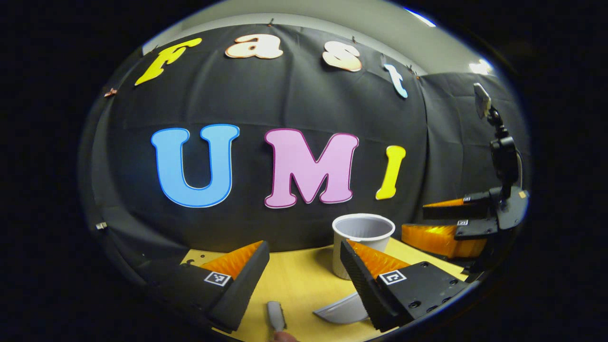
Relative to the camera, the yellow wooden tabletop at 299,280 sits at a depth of 39.5 cm.
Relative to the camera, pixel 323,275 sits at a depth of 42.1 cm.
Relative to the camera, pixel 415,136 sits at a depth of 64.5 cm.
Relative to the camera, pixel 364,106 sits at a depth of 52.8 cm.
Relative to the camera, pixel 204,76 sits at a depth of 33.5 cm.
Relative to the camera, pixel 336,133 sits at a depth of 51.0 cm.
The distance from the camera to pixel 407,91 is 59.9 cm.
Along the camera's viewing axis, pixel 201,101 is 35.1 cm out.
